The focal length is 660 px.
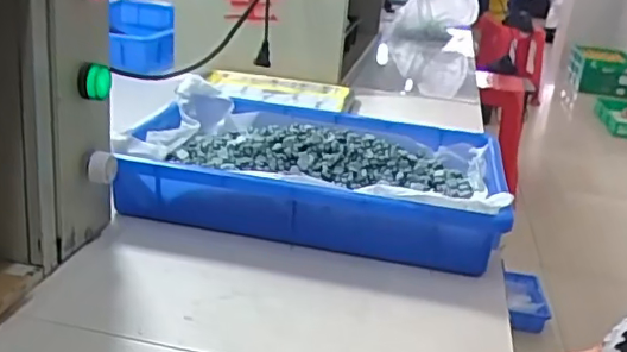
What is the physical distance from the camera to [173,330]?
0.464 meters

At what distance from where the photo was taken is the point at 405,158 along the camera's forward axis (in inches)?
29.77

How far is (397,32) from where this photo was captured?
5.550ft

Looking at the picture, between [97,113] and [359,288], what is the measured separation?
0.255 m

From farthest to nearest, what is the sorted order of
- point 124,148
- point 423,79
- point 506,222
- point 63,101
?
point 423,79 > point 124,148 > point 506,222 > point 63,101

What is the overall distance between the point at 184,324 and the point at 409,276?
0.202 m

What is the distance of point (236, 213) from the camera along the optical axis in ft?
1.951

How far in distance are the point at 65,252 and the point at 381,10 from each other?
4.158ft

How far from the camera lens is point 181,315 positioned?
479 millimetres

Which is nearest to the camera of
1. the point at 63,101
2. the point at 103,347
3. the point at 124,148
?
the point at 103,347

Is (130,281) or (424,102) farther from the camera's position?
(424,102)

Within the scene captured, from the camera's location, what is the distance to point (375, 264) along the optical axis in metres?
0.583

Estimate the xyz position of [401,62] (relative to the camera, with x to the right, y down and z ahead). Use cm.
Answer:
(23.4, -30.0, 175.9)

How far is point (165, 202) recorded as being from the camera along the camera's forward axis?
1.973 feet

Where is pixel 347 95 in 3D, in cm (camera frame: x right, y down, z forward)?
(5.5, -13.1, 108.7)

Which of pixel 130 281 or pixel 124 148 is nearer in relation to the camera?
pixel 130 281

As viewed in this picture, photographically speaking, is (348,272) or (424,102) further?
(424,102)

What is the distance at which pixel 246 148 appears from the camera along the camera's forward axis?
693 mm

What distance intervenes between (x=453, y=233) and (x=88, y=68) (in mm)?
320

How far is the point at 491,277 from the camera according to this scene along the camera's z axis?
0.569 meters

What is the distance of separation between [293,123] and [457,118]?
56.8 centimetres

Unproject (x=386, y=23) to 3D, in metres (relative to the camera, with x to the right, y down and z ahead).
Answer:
(0.191, -0.400, 1.741)

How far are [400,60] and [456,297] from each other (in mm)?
1276
